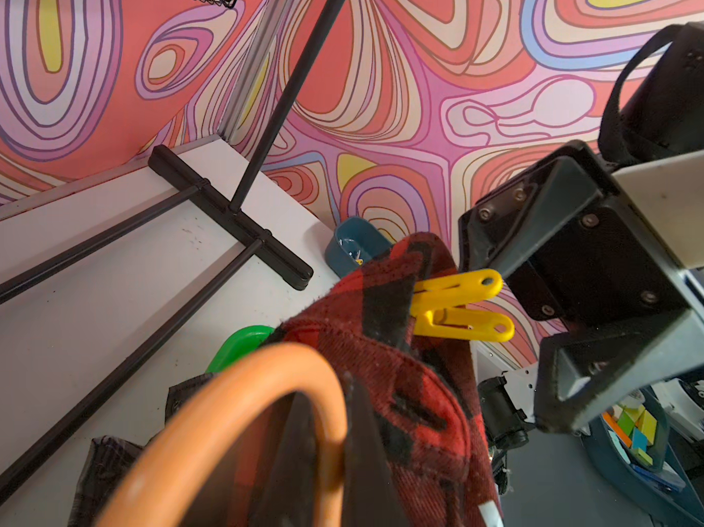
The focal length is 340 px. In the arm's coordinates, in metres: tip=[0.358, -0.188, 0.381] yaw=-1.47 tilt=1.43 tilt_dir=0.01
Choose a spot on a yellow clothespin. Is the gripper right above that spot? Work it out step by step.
Yellow clothespin: pixel (460, 306)
Spot straight below the gripper: below the picture
Offset right in the picture ~ 0.062 m
Offset up in the picture ~ 0.046 m
Picture right, in the arm's axes = (cos(yaw), sin(yaw)) = (cos(-1.47), sin(-1.47)) = (0.101, -0.995)
Picture up, in the arm's axes = (-sin(yaw), cos(yaw)) = (0.995, 0.101)
Move = offset right * picture right + offset up * picture up = 0.062 * (0.101, -0.995) + 0.046 * (0.995, 0.101) = (0.052, -0.057) m
Goal = tip + move = (0.358, -0.188) + (0.052, -0.057) = (0.410, -0.245) m
Distance to move = sqrt(0.052**2 + (-0.057)**2) = 0.077 m
Lined up (within 0.02 m)? 0.077 >= 0.02, so no
